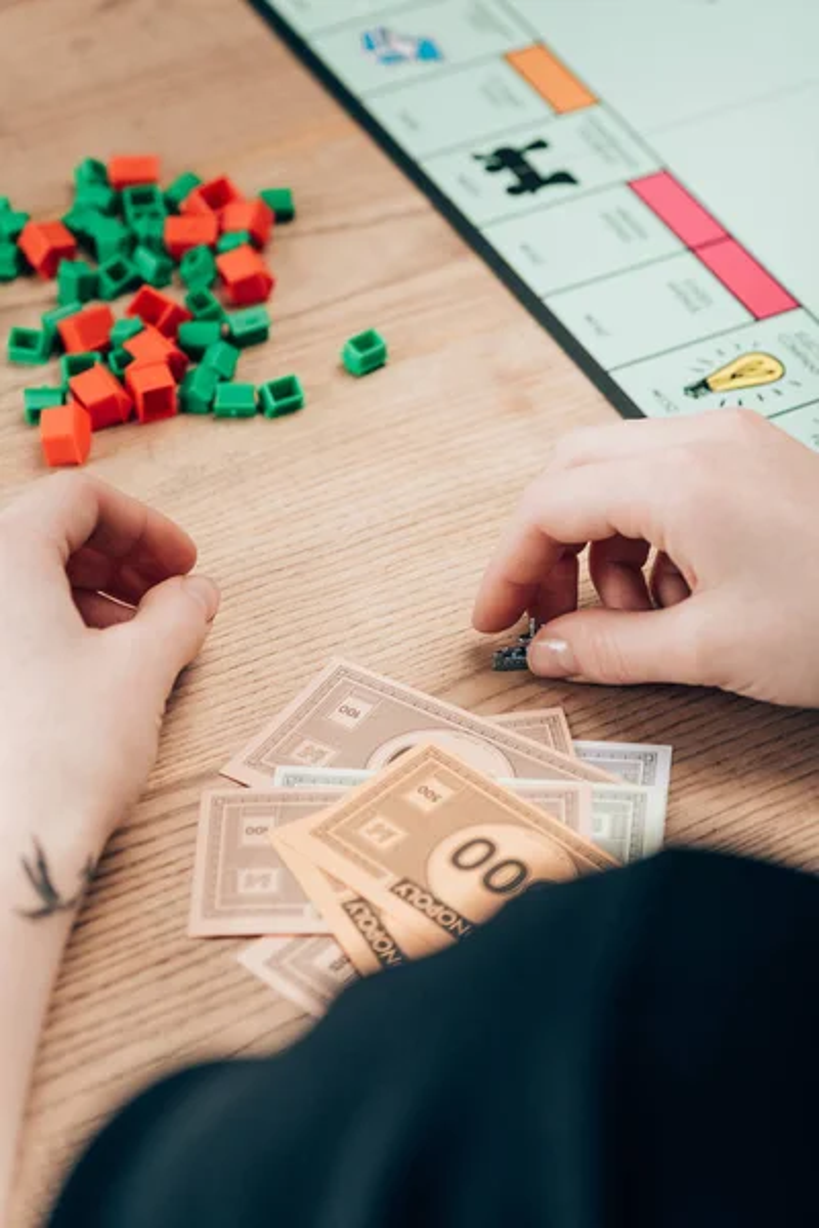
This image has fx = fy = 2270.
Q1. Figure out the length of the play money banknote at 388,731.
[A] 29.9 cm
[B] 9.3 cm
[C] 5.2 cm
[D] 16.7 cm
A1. B

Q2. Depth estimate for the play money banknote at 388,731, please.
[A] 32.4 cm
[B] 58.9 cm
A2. B

